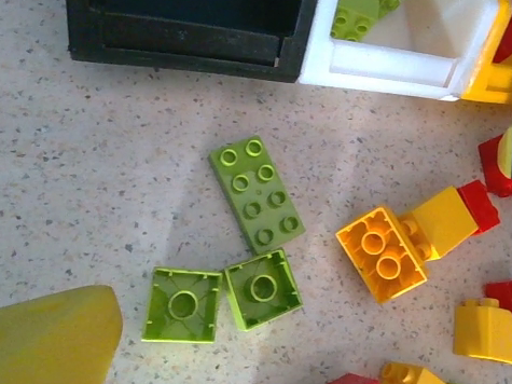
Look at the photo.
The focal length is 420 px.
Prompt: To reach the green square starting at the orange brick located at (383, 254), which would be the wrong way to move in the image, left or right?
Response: right

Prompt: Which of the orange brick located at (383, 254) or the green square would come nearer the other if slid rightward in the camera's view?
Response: the green square

